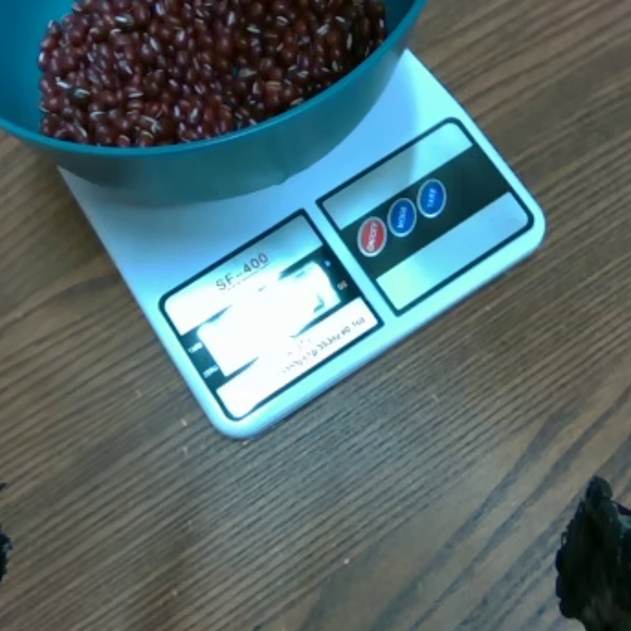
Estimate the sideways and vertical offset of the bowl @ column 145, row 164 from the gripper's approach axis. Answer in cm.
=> 3.9 cm to the left; 3.9 cm up
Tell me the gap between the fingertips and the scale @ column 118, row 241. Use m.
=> 0.173 m
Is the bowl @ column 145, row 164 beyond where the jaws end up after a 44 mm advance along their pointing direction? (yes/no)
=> yes
